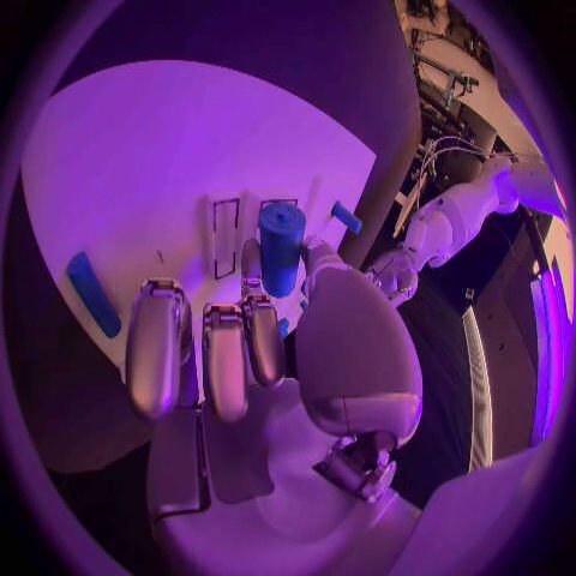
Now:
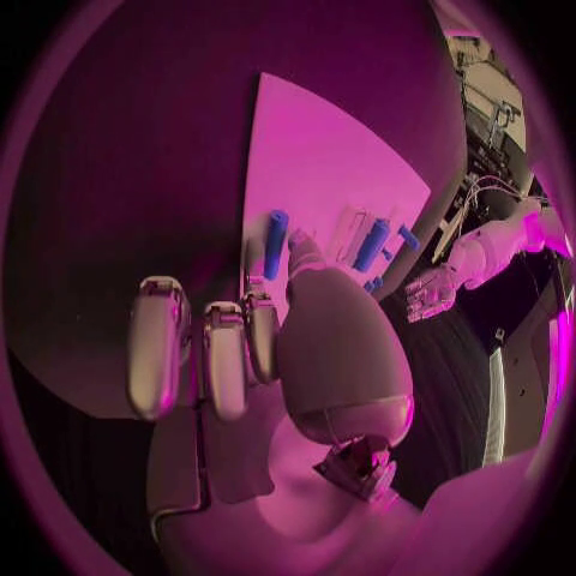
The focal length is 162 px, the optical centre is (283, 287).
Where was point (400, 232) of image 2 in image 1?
[334, 214]
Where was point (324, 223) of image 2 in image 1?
[171, 237]
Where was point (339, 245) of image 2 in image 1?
[213, 257]
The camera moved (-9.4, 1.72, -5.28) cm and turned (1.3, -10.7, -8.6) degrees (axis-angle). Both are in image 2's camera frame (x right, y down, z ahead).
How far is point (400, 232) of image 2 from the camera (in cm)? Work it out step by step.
In image 1: (334, 214)
Lens distortion: too large to triangulate
Depth by eye ≈ 24.2 cm
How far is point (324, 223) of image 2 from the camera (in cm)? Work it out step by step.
In image 1: (171, 237)
Lens distortion: too large to triangulate
Depth by eye ≈ 15.7 cm
